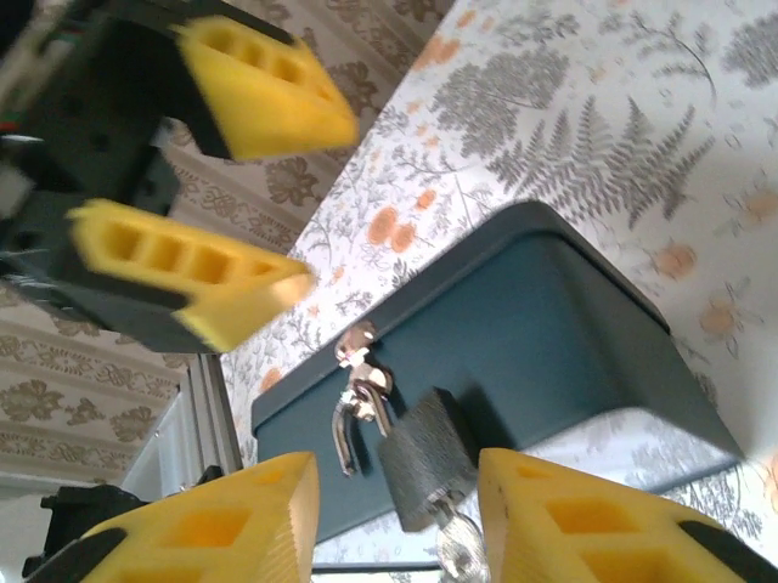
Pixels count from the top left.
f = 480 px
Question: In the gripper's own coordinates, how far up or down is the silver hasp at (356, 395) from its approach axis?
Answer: Down: 3.5 centimeters

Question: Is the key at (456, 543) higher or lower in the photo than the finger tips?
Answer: Lower

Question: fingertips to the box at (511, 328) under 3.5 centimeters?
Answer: No

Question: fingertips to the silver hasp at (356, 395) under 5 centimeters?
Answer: No

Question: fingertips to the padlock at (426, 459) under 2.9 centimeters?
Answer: No

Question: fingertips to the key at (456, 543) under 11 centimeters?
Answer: Yes

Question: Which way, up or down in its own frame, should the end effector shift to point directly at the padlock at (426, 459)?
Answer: Down

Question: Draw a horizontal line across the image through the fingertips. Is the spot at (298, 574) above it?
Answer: No

